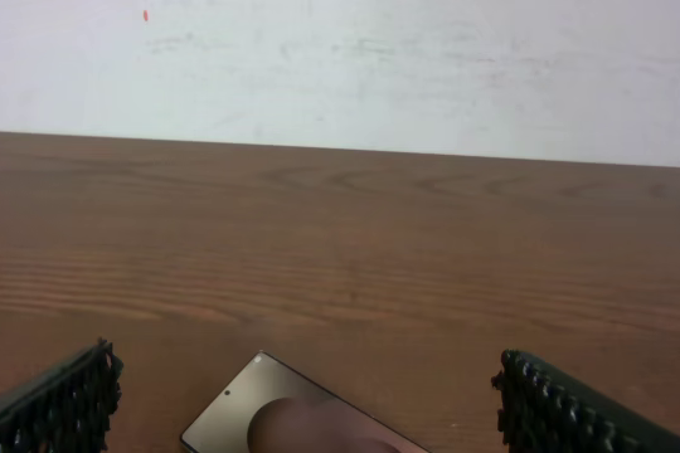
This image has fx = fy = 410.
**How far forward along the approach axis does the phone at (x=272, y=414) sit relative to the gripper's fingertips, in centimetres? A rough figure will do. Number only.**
10

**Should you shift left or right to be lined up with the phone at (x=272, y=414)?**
left

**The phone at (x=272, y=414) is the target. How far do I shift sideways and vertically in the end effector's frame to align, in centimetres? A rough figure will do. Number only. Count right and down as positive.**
(-3, 14)

